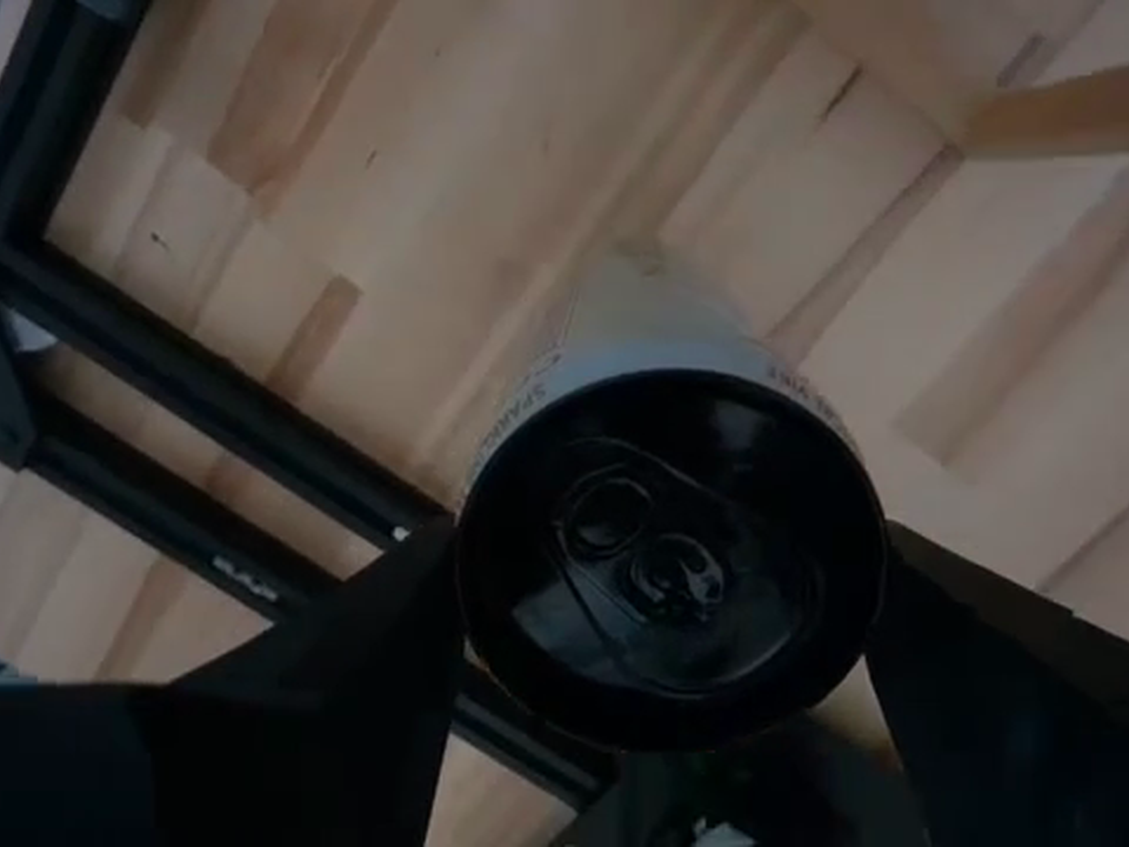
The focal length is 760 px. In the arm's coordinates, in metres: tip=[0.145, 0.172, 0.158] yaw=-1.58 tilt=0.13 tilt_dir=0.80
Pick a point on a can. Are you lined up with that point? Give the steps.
Can: pixel (673, 549)
Where the gripper would land: (677, 564)
Offset right in the picture ≈ -0.001 m
Offset up in the picture ≈ 0.010 m
Picture right, in the arm's axes = (cos(yaw), sin(yaw)) = (cos(-1.58), sin(-1.58)) = (-0.009, -1.000)
Picture up, in the arm's axes = (-sin(yaw), cos(yaw)) = (1.000, -0.009)
Move = offset right × picture right + offset up × picture up = -0.001 × (-0.009, -1.000) + 0.010 × (1.000, -0.009) = (0.010, 0.001) m
New position = tip + move = (0.145, 0.172) + (0.010, 0.001) = (0.155, 0.173) m
Distance to move = √(0.010² + 0.001²) = 0.010 m
Lined up (within 0.02 m)? 0.010 < 0.02, so yes
